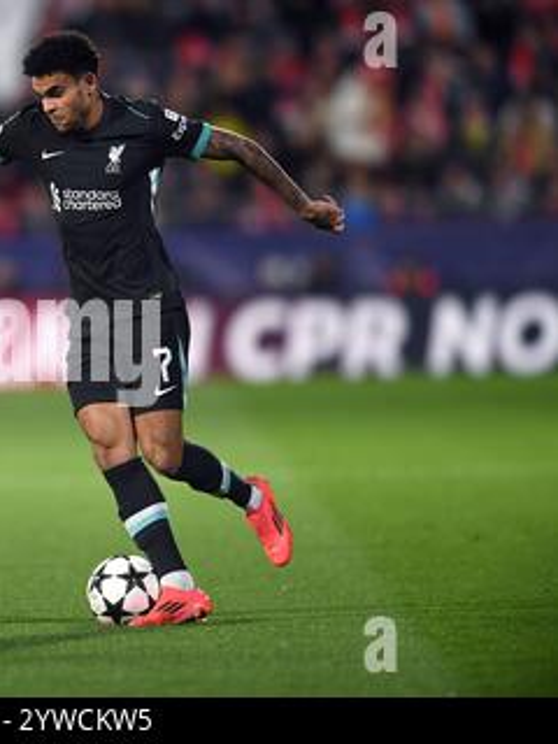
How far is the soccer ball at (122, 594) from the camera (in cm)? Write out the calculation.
Endpoints: (86, 589), (159, 589)
True size ≈ 31.1 cm
Size in the image = 159 − 86 = 73 px
Focal length ≈ 4300 px
Depth = focal length × true size ÷ size in the image = 4300 × 31.1 ÷ 73 = 1831.9 cm
